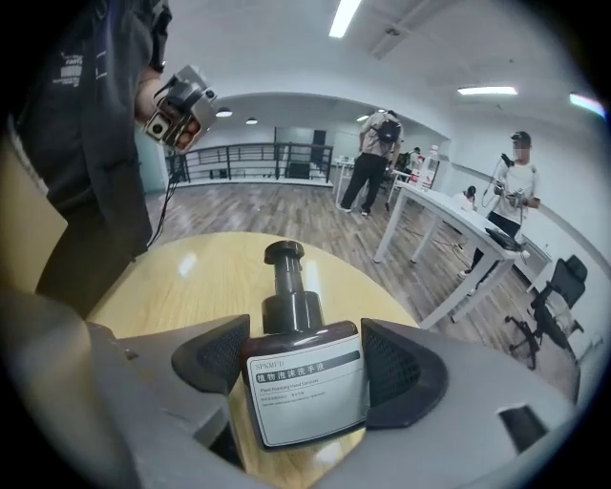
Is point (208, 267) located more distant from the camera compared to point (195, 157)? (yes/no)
No.

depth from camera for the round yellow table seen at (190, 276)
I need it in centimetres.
22 centimetres.

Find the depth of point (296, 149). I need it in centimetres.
377 centimetres.

